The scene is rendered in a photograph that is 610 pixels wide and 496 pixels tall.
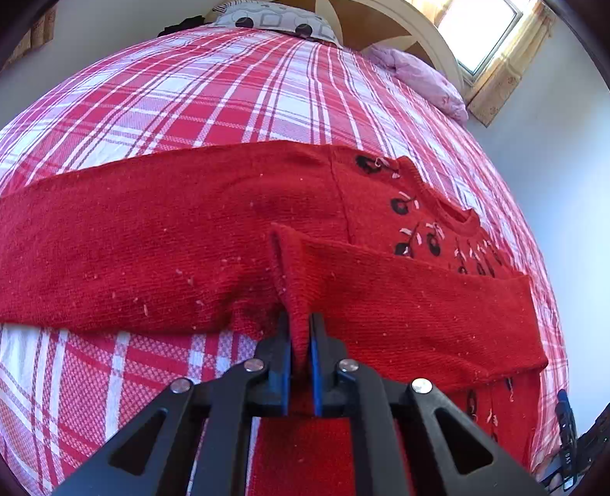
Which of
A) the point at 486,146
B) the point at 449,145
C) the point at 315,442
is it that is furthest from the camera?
the point at 486,146

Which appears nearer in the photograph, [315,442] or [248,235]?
[315,442]

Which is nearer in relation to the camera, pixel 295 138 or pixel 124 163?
pixel 124 163

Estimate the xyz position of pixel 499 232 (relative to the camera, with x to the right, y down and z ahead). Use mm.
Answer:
(370, -34, 338)

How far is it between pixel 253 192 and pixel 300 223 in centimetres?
4.0

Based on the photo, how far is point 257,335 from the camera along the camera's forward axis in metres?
0.113

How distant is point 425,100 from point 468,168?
0.597 metres

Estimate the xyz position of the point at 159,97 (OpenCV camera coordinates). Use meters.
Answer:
(-0.171, -0.183, 0.200)

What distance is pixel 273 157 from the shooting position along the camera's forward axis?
0.187m

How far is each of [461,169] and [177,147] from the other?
0.542m

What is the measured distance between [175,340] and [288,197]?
11.8 cm

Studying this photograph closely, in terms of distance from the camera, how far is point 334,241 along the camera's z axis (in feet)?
0.483

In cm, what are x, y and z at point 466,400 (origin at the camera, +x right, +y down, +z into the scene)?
(13.9, 12.7, 13.3)

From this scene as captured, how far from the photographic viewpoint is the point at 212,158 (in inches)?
6.57

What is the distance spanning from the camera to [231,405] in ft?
0.177

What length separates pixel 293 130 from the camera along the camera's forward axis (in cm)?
22.7

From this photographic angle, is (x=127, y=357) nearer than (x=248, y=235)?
Yes

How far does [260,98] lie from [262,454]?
0.334 m

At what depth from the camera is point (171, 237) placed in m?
0.121

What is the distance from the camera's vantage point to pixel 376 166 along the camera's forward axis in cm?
23.3

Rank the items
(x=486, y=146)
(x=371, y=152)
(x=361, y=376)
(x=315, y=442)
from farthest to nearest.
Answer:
(x=486, y=146) → (x=371, y=152) → (x=315, y=442) → (x=361, y=376)

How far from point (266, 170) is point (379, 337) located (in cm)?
14.4

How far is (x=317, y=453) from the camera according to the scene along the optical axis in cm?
9.0
